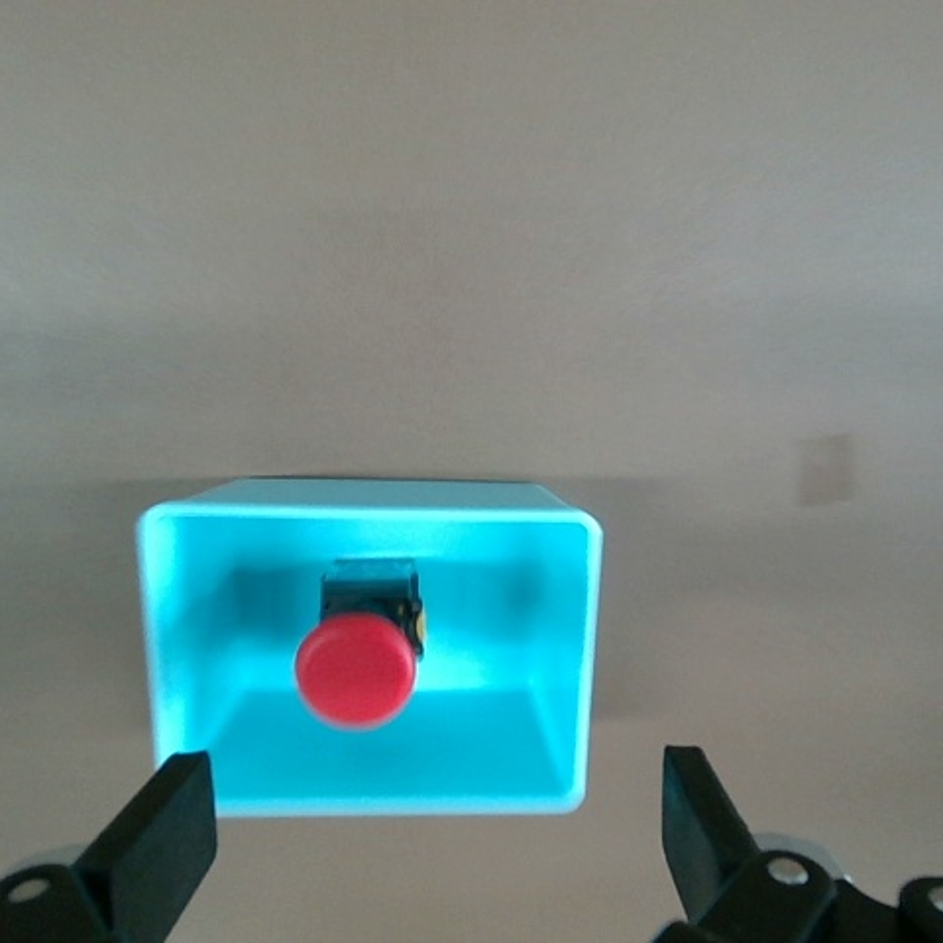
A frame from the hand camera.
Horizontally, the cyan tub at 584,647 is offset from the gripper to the right.
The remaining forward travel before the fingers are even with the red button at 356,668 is 0.083 meters.
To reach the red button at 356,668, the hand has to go left.
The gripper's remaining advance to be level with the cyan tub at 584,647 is 0.097 meters.
